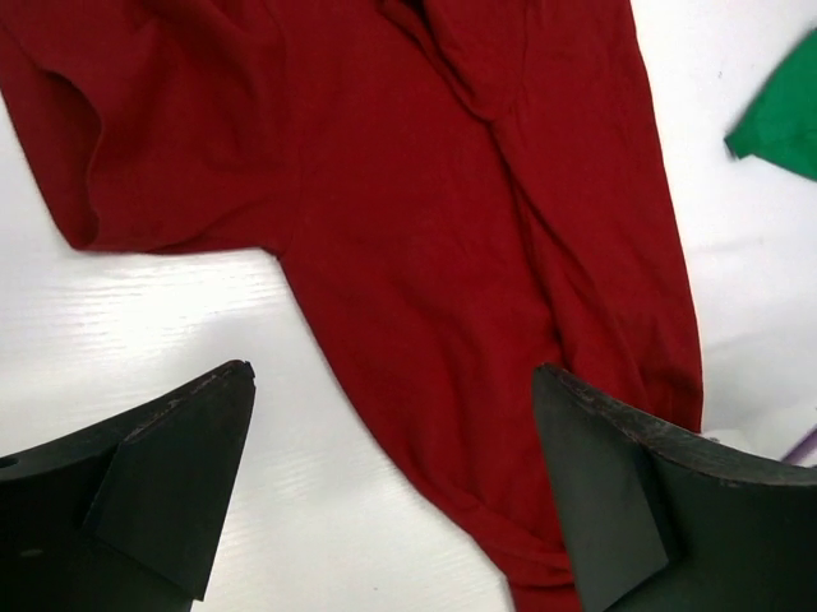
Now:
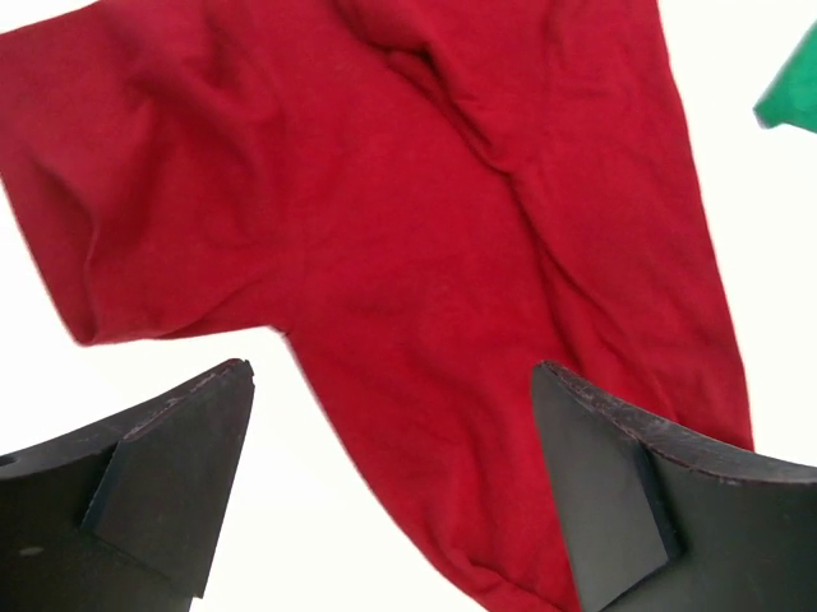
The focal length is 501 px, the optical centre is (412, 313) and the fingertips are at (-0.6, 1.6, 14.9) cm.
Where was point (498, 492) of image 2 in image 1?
[476, 421]
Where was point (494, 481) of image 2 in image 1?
[473, 410]
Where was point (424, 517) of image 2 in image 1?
[407, 439]
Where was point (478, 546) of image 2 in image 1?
[457, 470]
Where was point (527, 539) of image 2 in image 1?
[502, 468]
